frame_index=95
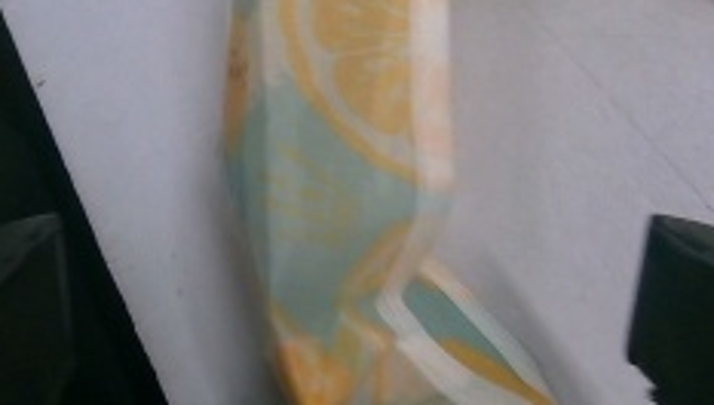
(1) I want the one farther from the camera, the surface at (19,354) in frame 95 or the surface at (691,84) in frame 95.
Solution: surface at (691,84) in frame 95
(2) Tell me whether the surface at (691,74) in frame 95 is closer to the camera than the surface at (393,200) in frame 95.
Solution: no
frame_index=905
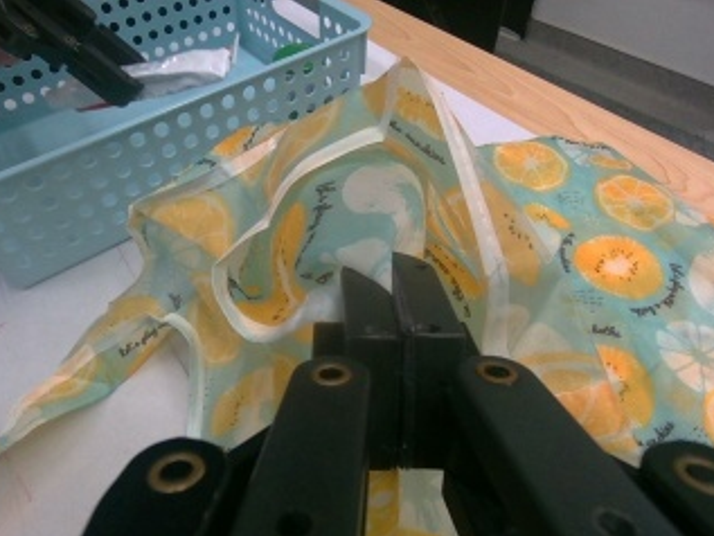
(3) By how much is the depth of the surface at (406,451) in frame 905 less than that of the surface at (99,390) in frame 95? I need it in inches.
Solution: 1.9
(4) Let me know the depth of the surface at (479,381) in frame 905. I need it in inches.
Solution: 2.7
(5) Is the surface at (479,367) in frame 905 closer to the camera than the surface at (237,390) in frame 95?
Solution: yes
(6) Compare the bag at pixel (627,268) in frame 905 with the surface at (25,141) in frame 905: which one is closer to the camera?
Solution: bag at pixel (627,268) in frame 905
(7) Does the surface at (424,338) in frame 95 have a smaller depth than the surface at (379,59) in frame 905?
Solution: yes
